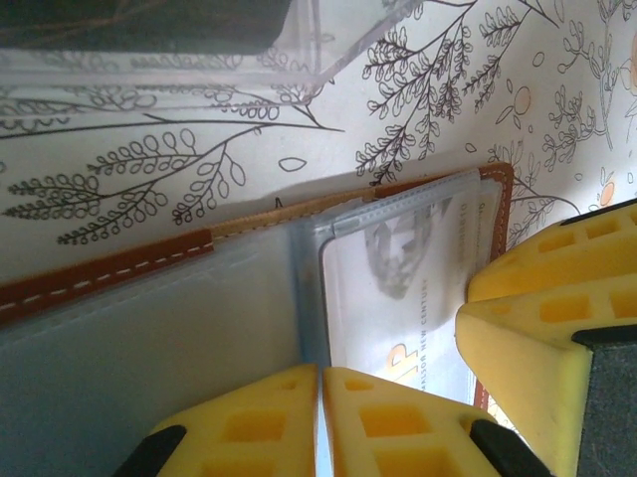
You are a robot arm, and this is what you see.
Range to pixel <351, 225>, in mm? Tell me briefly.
The range from the camera to pixel <351, 225> is 86 millimetres.

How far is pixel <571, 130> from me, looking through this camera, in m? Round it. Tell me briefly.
Relative to the camera, pixel <571, 130> sits at a depth of 0.15 metres.

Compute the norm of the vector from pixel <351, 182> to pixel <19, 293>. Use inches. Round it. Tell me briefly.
Pixel <351, 182> and pixel <19, 293> are 3 inches apart.

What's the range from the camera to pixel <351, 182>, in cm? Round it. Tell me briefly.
The distance from the camera to pixel <351, 182> is 9 centimetres.

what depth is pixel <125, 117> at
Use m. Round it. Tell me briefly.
Pixel <125, 117> is at a depth of 0.06 metres.

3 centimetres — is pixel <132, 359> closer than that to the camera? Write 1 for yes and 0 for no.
0

